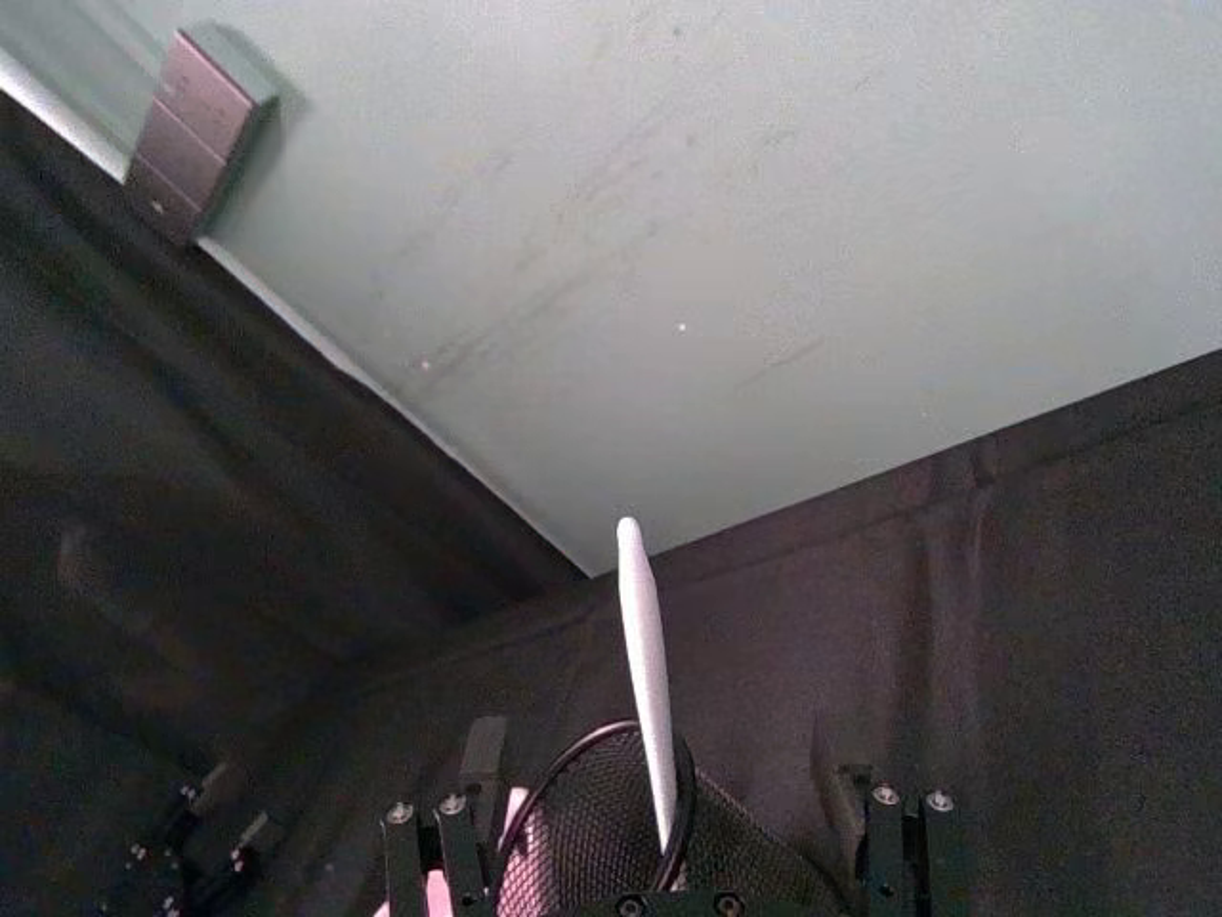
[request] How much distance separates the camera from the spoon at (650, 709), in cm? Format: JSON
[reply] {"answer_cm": 21.0}
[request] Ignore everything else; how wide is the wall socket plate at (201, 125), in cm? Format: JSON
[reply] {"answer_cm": 10.2}
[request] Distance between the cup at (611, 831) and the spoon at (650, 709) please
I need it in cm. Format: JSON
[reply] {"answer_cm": 9.9}
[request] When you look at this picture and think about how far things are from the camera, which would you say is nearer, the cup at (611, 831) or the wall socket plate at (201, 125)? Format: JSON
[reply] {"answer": "cup"}
